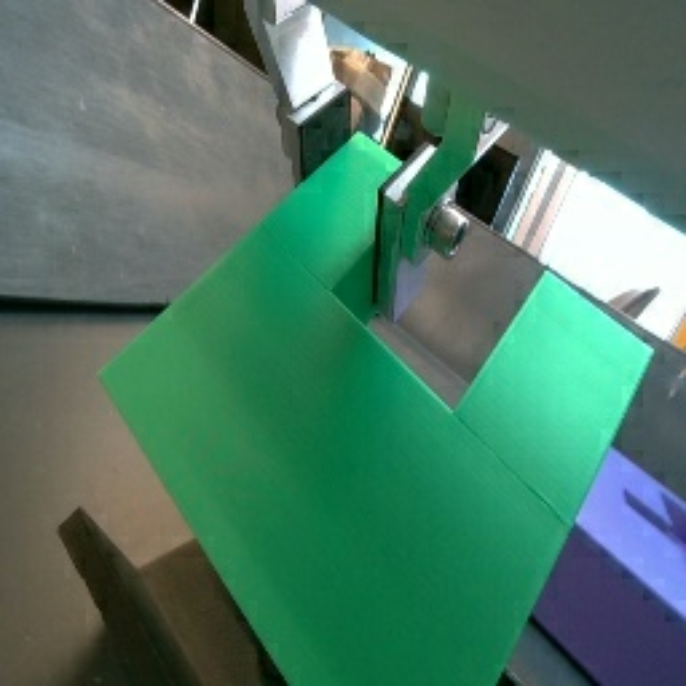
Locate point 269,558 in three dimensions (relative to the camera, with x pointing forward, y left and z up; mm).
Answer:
(86, 14, -34)

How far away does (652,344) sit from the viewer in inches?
18.23

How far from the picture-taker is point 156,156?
0.312 m

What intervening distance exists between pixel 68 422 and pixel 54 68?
0.595 feet

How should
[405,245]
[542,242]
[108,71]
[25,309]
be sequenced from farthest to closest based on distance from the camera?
[542,242], [108,71], [25,309], [405,245]

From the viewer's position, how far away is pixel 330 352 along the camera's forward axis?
106mm

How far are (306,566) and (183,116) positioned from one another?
33.4 cm

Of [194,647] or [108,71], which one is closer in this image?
[194,647]

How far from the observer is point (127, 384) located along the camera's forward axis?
104mm

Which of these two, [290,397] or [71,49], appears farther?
[71,49]

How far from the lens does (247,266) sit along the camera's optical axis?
0.388 ft

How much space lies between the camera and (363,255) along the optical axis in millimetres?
120

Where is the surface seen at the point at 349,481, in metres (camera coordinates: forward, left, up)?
(0.092, -0.003, -0.023)

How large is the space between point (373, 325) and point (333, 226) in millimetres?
428

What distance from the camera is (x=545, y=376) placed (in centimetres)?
10.0

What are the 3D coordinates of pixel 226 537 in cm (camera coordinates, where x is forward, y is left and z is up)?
(8.8, 2.3, -3.1)

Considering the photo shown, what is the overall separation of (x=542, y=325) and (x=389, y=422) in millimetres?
45

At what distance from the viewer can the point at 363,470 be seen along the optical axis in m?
0.093

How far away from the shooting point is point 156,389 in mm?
103

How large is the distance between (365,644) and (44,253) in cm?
24.2

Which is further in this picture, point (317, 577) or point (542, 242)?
point (542, 242)

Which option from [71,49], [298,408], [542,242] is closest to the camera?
[298,408]
